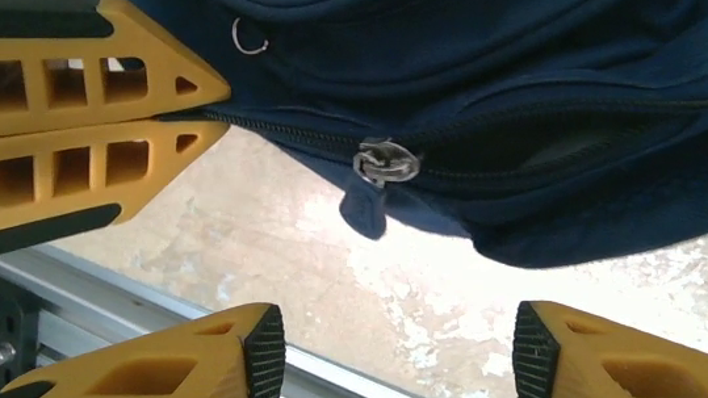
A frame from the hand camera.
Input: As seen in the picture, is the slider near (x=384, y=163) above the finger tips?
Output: Yes.
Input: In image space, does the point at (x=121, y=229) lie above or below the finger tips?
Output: Above.
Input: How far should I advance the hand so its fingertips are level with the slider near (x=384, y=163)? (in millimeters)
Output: Around 34 mm.
